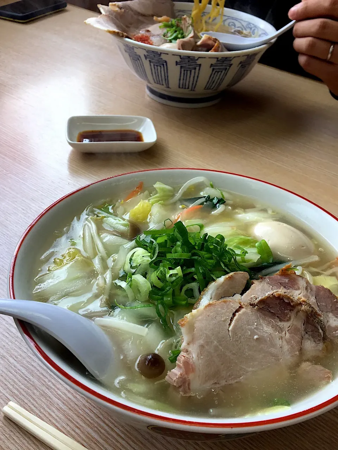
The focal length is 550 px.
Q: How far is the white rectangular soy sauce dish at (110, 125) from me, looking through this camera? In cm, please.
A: 58
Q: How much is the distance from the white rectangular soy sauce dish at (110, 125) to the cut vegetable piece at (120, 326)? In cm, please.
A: 29
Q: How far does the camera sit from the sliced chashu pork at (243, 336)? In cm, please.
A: 33
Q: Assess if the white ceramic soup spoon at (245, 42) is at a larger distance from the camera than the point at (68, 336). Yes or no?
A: Yes
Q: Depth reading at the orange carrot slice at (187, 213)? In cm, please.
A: 45
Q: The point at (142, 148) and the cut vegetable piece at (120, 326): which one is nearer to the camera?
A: cut vegetable piece at (120, 326)
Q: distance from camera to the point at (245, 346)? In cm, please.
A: 33
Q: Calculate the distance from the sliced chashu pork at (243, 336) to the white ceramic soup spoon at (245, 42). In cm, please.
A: 40
